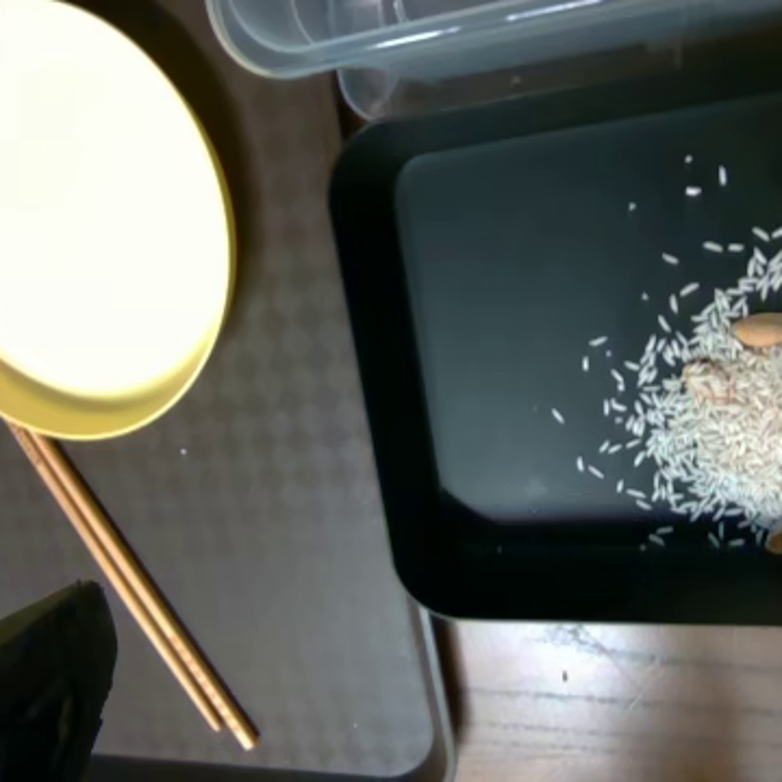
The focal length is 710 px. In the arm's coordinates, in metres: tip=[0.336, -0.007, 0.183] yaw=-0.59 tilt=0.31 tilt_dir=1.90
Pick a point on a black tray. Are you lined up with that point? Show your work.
Black tray: at (498, 248)
Where the gripper would land: (575, 363)
Offset right in the picture ≈ -0.031 m
Offset up in the picture ≈ 0.043 m
Picture right, in the arm's axes = (cos(yaw), sin(yaw)) = (cos(-0.59), sin(-0.59)) = (0.831, -0.556)
Picture up, in the arm's axes = (-sin(yaw), cos(yaw)) = (0.556, 0.831)
Move = offset right × picture right + offset up × picture up = -0.031 × (0.831, -0.556) + 0.043 × (0.556, 0.831) = (-0.002, 0.053) m
Target = tip + move = (0.336, -0.007) + (-0.002, 0.053) = (0.334, 0.046) m
Distance to move = √((-0.002)² + 0.053²) = 0.053 m
Lined up (within 0.02 m)? 0.053 ≥ 0.02, so no
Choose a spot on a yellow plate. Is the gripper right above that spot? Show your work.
Yellow plate: at (51, 187)
Where the gripper would land: (575, 363)
Offset right in the picture ≈ -0.236 m
Offset up in the picture ≈ 0.066 m
Picture right, in the arm's axes = (cos(yaw), sin(yaw)) = (cos(-0.59), sin(-0.59)) = (0.831, -0.556)
Picture up, in the arm's axes = (-sin(yaw), cos(yaw)) = (0.556, 0.831)
Move = offset right × picture right + offset up × picture up = -0.236 × (0.831, -0.556) + 0.066 × (0.556, 0.831) = (-0.159, 0.186) m
Target = tip + move = (0.336, -0.007) + (-0.159, 0.186) = (0.177, 0.179) m
Distance to move = √((-0.159)² + 0.186²) = 0.245 m
Lined up (within 0.02 m)? 0.245 ≥ 0.02, so no
